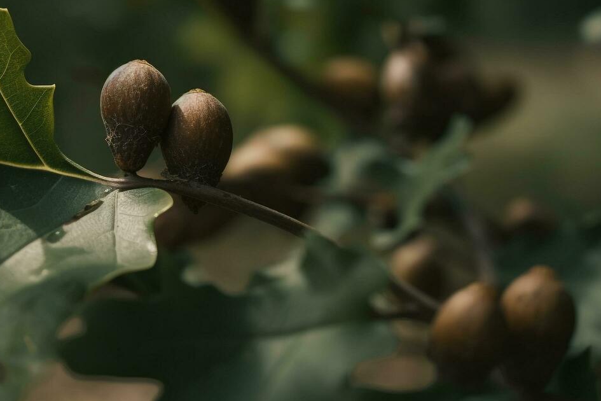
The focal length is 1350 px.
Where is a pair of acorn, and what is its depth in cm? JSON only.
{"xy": [505, 329], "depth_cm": 30.3}
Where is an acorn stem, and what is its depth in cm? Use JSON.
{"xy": [249, 211], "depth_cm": 26.2}
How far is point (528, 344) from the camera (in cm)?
30.1
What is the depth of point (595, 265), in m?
0.38
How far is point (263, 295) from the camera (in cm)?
29.4
